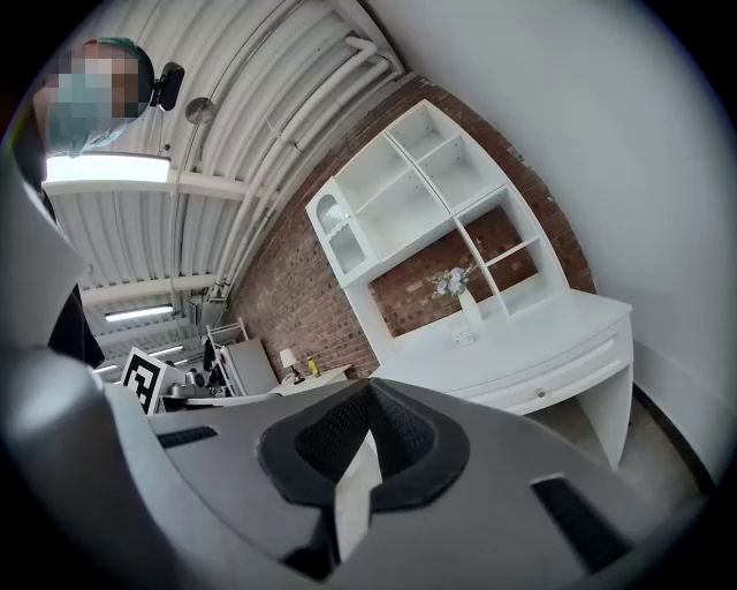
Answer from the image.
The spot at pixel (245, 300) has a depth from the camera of 260.1 cm.
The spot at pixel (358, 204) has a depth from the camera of 104.2 cm.
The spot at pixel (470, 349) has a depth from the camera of 58.9 cm.
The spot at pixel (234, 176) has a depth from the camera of 134.9 cm.
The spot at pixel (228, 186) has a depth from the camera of 128.1 cm.
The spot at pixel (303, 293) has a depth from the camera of 173.4 cm.
